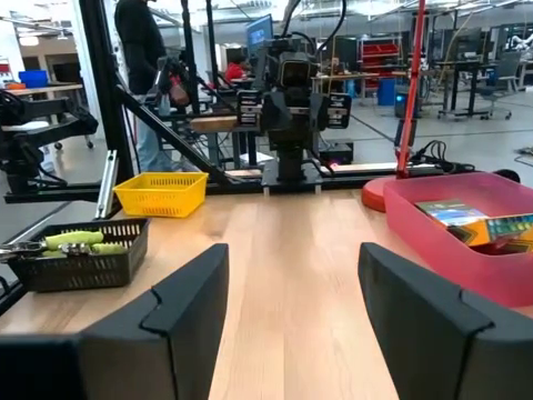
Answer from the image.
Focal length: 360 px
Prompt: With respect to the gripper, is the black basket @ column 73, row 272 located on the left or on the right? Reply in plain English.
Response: The side of the gripper that the black basket @ column 73, row 272 is on is the left.

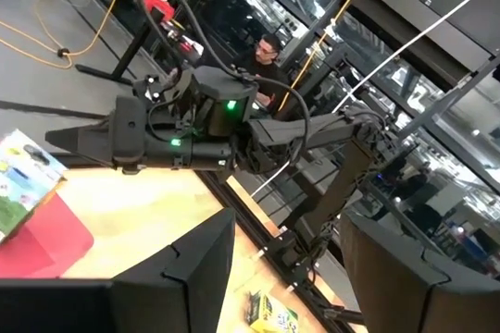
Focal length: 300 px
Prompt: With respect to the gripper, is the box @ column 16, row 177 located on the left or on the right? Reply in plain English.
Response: The side of the gripper that the box @ column 16, row 177 is on is the left.

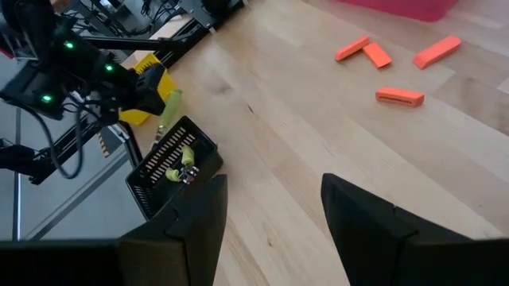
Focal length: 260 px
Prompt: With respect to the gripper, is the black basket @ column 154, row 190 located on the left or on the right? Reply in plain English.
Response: The side of the gripper that the black basket @ column 154, row 190 is on is the left.

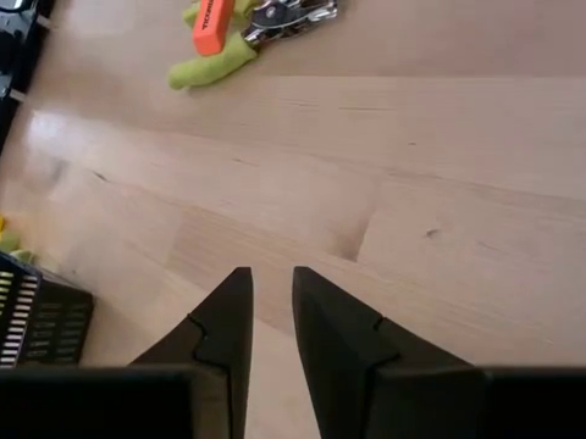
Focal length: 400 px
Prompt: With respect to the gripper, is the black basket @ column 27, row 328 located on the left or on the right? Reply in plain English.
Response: The side of the gripper that the black basket @ column 27, row 328 is on is the left.

